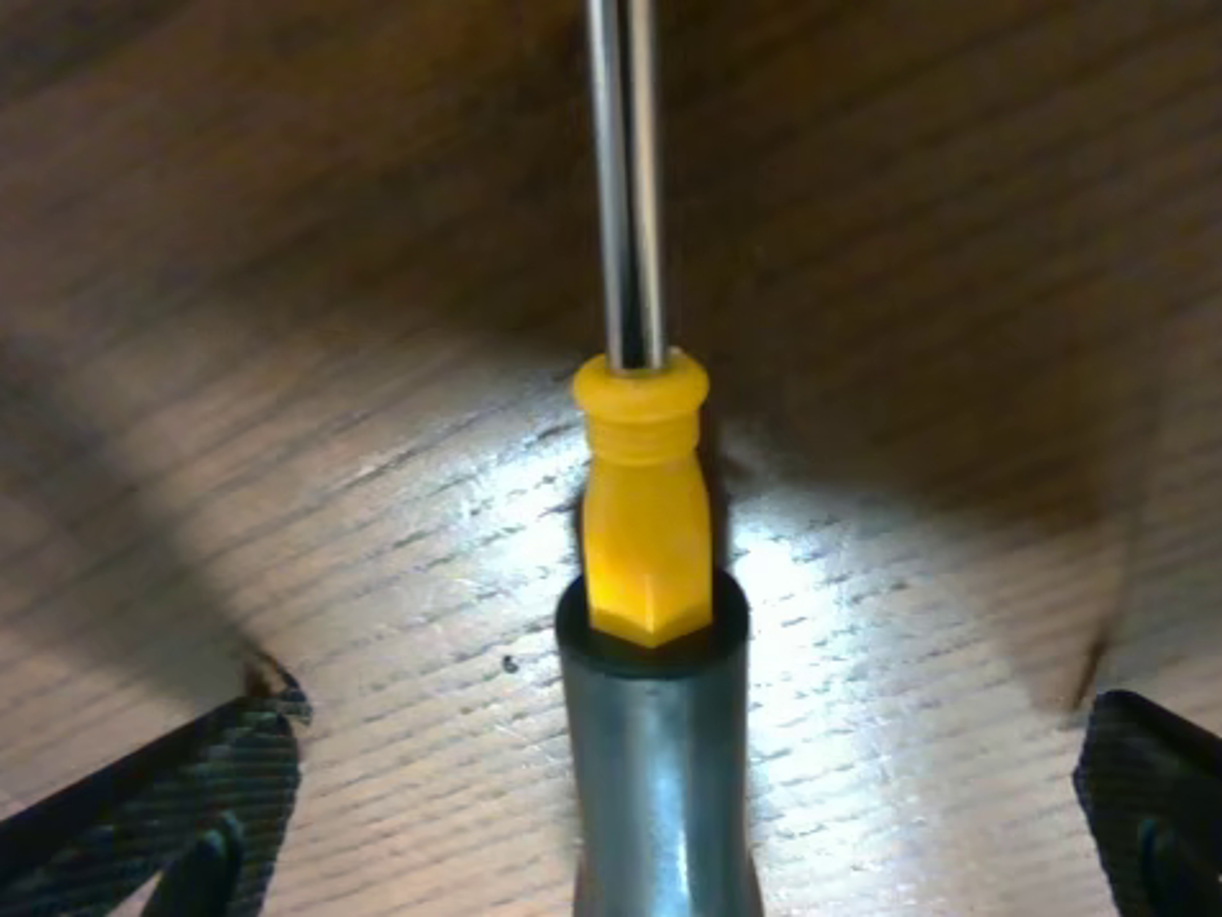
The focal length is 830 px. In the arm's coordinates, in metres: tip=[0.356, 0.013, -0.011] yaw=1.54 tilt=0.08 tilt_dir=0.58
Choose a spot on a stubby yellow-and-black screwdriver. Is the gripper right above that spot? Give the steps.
Stubby yellow-and-black screwdriver: at (654, 613)
Where the gripper would land: (677, 762)
Error right in the image ≈ -0.002 m
Error up in the image ≈ 0.031 m
Image right, in the arm's axes = (cos(yaw), sin(yaw)) = (cos(1.54), sin(1.54)) = (0.031, 1.000)
Image up, in the arm's axes = (-sin(yaw), cos(yaw)) = (-1.000, 0.031)
Move = error right * image right + error up * image up = -0.002 * (0.031, 1.000) + 0.031 * (-1.000, 0.031) = (-0.031, -0.001) m
Goal = tip + move = (0.356, 0.013) + (-0.031, -0.001) = (0.325, 0.012) m
Distance to move = sqrt((-0.031)^2 + (-0.001)^2) = 0.031 m
Lined up (within 0.02 m)? 0.031 >= 0.02, so no
